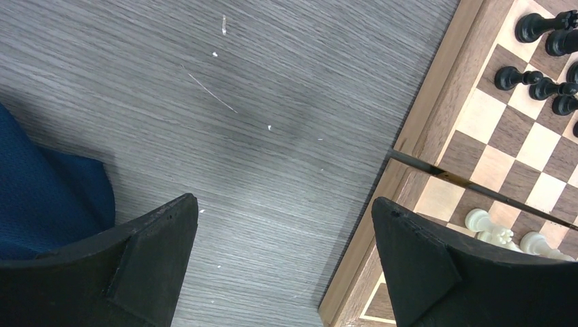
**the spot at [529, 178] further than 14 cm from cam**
Yes.

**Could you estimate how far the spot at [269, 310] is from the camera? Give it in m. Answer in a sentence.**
Seen from the camera, the spot at [269, 310] lies at a depth of 0.235 m.

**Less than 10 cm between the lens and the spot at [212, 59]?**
No.

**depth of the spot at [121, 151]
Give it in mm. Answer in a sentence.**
In this image, the depth of the spot at [121, 151] is roughly 179 mm.

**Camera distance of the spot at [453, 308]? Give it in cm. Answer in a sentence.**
The spot at [453, 308] is at a depth of 7.5 cm.

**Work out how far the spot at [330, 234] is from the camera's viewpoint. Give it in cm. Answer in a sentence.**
Measured from the camera, the spot at [330, 234] is 22.8 cm away.

